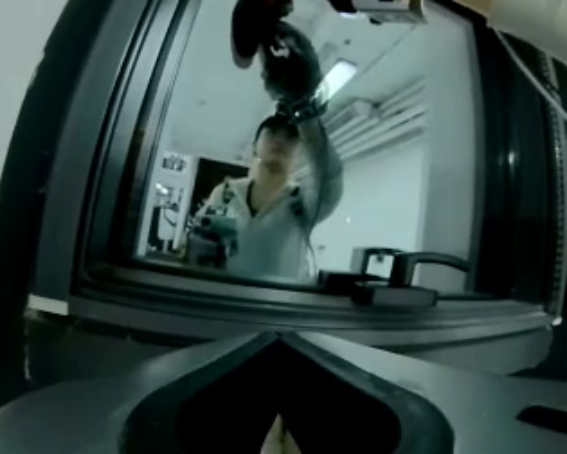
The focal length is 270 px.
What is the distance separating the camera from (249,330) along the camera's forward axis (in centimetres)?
20.5

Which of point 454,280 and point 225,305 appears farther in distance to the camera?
point 454,280

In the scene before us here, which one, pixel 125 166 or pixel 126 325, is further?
pixel 125 166

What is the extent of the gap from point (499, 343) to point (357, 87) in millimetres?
2878

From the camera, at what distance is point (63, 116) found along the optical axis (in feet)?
0.52

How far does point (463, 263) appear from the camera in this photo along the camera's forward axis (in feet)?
1.07

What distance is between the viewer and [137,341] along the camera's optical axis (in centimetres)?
18.9

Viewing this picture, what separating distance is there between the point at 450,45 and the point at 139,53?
84.6cm

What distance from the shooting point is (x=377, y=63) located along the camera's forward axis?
2.21m

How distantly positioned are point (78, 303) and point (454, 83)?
90.0 centimetres

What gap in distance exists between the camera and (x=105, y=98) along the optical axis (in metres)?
0.17

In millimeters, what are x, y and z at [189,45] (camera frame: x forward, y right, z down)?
(396, -161, -312)

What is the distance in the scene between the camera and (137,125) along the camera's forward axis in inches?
10.17

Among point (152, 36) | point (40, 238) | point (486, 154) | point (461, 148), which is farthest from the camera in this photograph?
point (461, 148)

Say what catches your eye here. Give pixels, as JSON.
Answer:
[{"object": "black window handle", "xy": [409, 272]}, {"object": "glass", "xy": [409, 173]}]

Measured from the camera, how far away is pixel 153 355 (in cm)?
19.3

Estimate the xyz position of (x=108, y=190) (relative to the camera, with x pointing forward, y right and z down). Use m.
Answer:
(0.221, -0.160, -0.032)

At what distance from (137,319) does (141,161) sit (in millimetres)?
209
